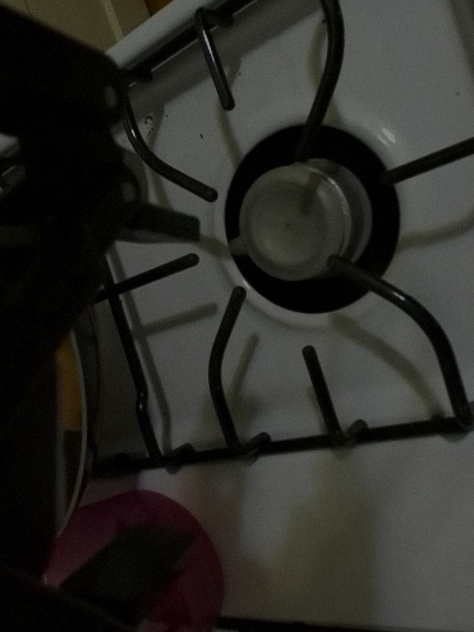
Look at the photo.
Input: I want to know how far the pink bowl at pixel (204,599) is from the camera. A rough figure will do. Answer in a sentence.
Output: It's 329 millimetres away.
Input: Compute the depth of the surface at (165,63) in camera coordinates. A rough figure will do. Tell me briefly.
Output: Somewhere near 298 millimetres.
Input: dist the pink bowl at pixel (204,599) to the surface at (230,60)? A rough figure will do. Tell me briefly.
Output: 315 millimetres
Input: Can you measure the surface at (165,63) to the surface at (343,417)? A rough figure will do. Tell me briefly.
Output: About 225 millimetres, straight-line.
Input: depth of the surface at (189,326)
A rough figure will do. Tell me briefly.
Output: Roughly 341 millimetres from the viewpoint.
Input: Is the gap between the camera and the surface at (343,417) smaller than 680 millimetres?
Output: Yes
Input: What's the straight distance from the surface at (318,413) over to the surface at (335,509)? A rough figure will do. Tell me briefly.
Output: About 50 millimetres, straight-line.
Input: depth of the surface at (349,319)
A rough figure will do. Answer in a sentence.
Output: Its depth is about 282 millimetres.
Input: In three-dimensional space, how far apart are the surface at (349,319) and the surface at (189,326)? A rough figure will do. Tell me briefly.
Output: Best guess: 108 millimetres.
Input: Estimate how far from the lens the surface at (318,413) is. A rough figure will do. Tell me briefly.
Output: 300 millimetres, roughly.
